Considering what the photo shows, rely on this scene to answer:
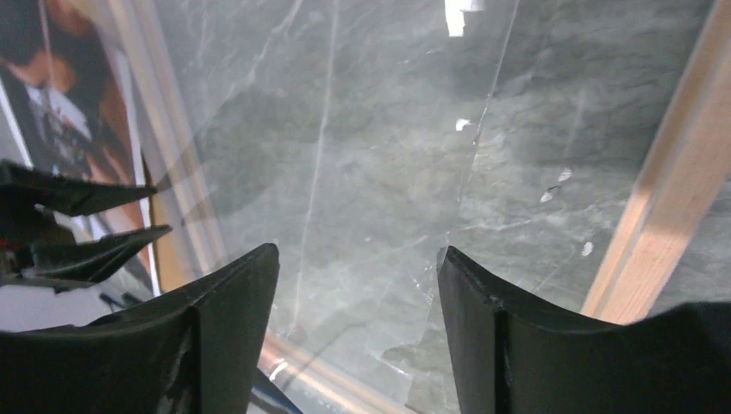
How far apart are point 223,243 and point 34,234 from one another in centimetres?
14.1

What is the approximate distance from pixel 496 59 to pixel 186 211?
33.1 centimetres

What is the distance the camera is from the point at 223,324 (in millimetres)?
94

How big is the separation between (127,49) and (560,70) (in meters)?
0.308

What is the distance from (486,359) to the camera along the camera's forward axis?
0.085 metres

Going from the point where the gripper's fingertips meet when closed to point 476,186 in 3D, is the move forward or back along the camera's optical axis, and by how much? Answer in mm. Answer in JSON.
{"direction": "forward", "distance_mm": 41}

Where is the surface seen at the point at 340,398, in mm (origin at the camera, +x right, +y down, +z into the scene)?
(-31, 191, 368)

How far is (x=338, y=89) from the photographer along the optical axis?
0.206 metres

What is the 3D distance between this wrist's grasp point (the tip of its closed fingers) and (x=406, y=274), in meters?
0.107

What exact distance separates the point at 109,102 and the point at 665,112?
413 mm

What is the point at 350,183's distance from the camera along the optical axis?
0.774 feet

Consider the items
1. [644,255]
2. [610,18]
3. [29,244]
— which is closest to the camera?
[610,18]

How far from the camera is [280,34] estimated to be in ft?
0.684

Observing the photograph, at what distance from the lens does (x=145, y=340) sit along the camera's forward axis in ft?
0.206

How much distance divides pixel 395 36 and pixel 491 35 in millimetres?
45

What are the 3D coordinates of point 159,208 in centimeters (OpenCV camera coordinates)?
(-23.2, 0.3, 40.6)

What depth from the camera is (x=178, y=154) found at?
1.086ft

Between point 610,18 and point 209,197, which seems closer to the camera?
point 610,18

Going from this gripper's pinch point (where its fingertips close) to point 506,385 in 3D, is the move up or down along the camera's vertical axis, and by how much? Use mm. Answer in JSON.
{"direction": "down", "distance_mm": 17}

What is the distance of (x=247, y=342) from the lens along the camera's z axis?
112 millimetres

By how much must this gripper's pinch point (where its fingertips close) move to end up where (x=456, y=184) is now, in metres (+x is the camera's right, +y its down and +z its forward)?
(0.050, -0.030, 0.046)

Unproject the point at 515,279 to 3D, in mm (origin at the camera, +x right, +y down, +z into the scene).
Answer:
(78, 41, 205)

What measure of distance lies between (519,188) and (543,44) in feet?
0.211

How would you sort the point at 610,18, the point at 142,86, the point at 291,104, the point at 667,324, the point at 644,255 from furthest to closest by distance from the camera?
the point at 142,86, the point at 291,104, the point at 644,255, the point at 610,18, the point at 667,324

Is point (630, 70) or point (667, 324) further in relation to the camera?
point (630, 70)

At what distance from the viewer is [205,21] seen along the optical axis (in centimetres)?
23.5

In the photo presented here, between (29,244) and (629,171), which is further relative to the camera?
(29,244)
